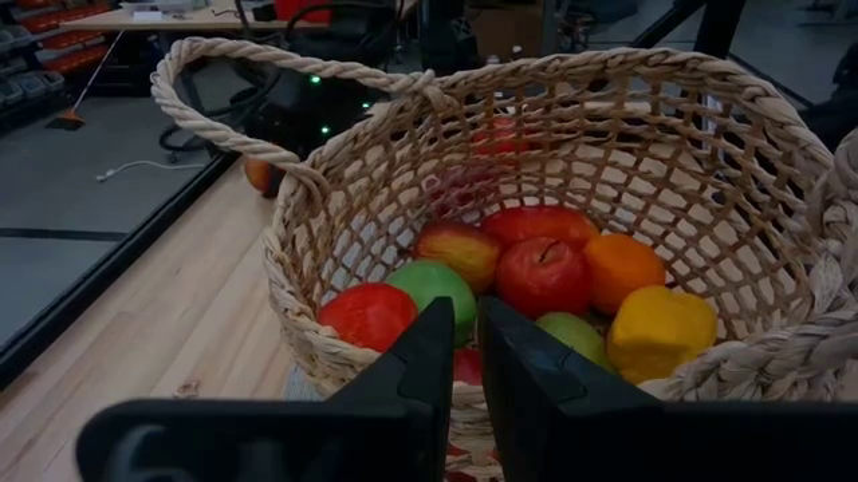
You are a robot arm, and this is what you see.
Question: From this vantage point, how far off is the yellow pepper? Reply in plain English.
Answer: Its depth is about 0.296 m.

Question: How far must you still advance to be level with the basket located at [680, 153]? Reply in plain English.
Answer: 0.219 m more.

Question: Which way is the green apple located at [424, 279] from the gripper, left or right? Reply in plain English.
Answer: Should be left.

Question: To point directly at the basket, which way does the arm need to shift in the wrist camera view, upward or downward? Reply in plain English.
Answer: Should be up.

Question: Should the arm shift up or down, in the image from its camera, to be aimed at the yellow pepper? Reply in plain English.
Answer: Down from the camera's view.

